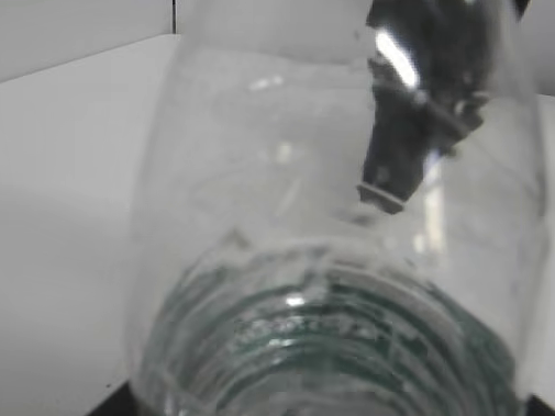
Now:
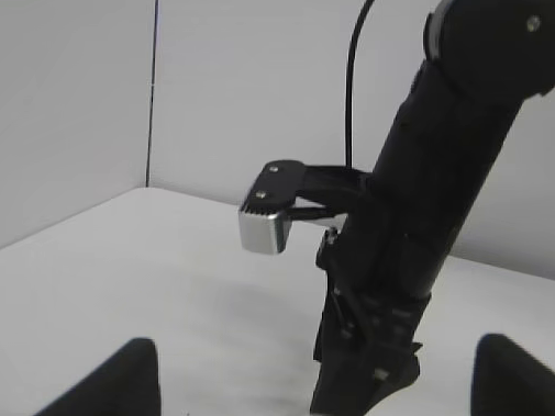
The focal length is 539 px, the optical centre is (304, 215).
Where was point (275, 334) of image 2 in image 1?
[318, 144]
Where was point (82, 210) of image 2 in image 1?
[106, 47]
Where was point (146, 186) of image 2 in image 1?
[173, 32]
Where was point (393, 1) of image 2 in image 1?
out of view
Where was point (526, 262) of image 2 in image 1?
out of view
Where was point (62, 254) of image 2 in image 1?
[86, 79]
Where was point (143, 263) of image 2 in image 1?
[173, 89]
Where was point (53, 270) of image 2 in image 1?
[78, 91]
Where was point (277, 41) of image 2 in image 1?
out of view
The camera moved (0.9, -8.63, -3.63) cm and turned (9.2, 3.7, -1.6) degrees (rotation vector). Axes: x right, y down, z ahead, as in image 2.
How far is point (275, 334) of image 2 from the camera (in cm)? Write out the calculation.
In image 1: (318, 144)
Lens distortion: small
Without the rotation = (318, 144) rotated by (-9.2, -3.7, 1.6) degrees = (284, 231)
Disparity in y = 231 - 334 = -103 px
Pixels from centre = 231 - 215 = 16 px
Depth = (focal length * move down - pixels from centre * move ahead) / disparity = (539 * (-8.63) - 16 * (-3.63)) / (-103) = (-4651.57 - (-58.08)) / (-103) = -4593.49 / (-103) = 44.6 cm
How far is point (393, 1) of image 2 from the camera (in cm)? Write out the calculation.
In image 1: out of view, so can't triangulate
Depth by eye ~ 60.3 cm
